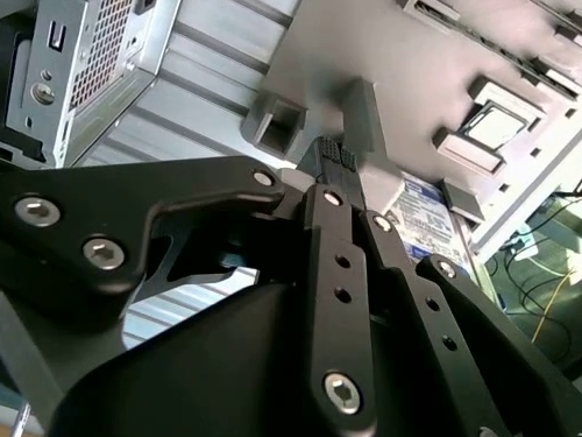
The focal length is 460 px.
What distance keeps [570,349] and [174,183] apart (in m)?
2.05

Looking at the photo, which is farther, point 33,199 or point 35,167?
point 35,167

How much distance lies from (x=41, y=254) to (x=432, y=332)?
6.7 cm

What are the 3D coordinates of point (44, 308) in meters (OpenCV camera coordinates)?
(-0.037, 0.014, 0.071)

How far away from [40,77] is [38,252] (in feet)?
0.49

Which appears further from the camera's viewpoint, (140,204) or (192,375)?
(140,204)

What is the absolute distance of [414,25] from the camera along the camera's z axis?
32.1 centimetres

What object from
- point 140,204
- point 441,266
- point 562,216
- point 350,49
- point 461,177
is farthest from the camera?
point 562,216

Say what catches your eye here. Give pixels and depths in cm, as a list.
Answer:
- disk [437,213]: 35.2 cm
- fixture plate [396,50]: 33.2 cm

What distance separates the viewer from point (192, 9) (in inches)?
12.96

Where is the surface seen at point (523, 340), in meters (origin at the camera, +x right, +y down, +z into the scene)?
(0.053, 0.028, 0.104)

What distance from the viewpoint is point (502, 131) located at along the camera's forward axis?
0.35 m

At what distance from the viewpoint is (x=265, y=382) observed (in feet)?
0.23

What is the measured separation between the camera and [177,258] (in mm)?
104

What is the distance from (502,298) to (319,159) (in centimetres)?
164.7

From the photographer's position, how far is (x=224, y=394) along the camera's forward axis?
6.5 centimetres

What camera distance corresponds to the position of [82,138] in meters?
0.25

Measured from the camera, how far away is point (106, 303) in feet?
0.23
